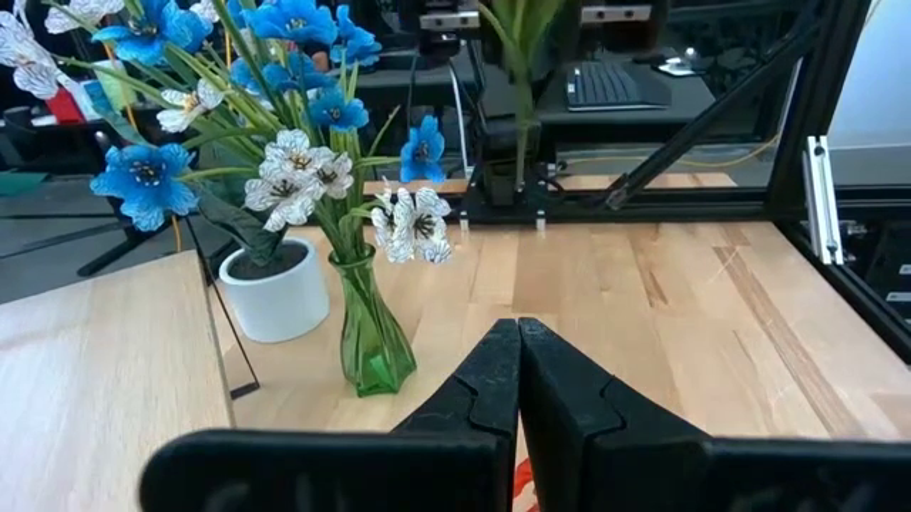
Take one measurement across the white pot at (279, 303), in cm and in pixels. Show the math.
Real size ≈ 9.3 cm
Opposite edges: (231, 303), (323, 279)
Apparent size = √((323 - 231)² + (303 - 279)²) = 95 px
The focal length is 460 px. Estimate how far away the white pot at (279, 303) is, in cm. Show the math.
Distance from the camera = focal length × real size / apparent size = 460 × 9.3 / 95 = 45.0 cm
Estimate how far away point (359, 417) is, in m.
0.383
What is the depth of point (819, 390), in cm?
36.6
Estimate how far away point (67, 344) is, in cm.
25.9
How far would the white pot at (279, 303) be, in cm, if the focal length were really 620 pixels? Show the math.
Distance from the camera = focal length × real size / apparent size = 620 × 9.3 / 95 = 60.7 cm
